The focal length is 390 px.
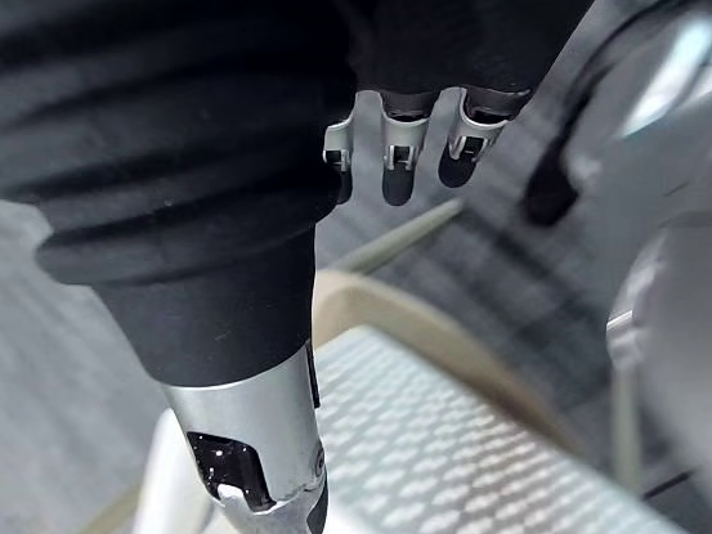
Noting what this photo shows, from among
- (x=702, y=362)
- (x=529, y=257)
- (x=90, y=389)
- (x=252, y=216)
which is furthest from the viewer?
(x=90, y=389)

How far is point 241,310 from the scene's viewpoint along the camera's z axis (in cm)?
5.9

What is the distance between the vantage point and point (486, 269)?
0.63 metres

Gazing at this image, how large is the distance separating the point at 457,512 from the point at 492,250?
0.51 m

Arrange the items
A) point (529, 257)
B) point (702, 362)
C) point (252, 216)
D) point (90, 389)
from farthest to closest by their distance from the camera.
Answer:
point (90, 389) > point (529, 257) > point (702, 362) > point (252, 216)

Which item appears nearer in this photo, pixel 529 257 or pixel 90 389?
pixel 529 257

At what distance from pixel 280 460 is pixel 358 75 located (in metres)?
0.07

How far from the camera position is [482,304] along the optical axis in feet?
2.11

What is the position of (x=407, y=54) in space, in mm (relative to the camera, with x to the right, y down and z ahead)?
(10, -40, 77)

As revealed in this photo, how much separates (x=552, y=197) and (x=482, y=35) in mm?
545

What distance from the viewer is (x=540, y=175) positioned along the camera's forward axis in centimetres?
56.6

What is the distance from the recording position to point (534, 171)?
1.874 feet

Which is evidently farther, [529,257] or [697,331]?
[529,257]

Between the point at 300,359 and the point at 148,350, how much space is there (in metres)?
0.03

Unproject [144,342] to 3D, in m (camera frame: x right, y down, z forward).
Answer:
(-0.035, 0.012, 0.062)

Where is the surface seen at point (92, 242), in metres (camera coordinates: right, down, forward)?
(-0.037, -0.003, 0.053)

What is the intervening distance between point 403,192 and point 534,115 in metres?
0.46

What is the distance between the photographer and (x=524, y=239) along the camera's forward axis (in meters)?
0.60

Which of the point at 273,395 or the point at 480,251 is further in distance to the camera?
the point at 480,251

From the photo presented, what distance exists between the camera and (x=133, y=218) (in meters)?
0.05

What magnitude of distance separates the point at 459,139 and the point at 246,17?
12.6 cm

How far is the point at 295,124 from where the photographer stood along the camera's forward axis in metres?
0.06

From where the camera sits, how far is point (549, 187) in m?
0.56
